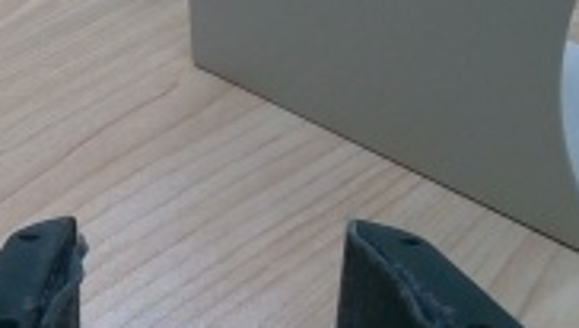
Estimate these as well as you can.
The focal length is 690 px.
**Let me know the depth of the point at 516,189. Reply in plain English.**
Looks like 18.1 cm.

**What's the distance from my viewpoint to the point at 297,326? Reply in plain English.**
Maybe 15.5 cm.

**Tell me how far into the scene the point at 275,52 sits, measured from the camera. Reply in plain English.**
It's about 20.9 cm away.

**Estimate the camera's range to the point at 246,100. Reply in plain English.**
I'd say 22.1 cm.

**the point at 68,256 further than 20 cm from cam
Return a boolean.**
False

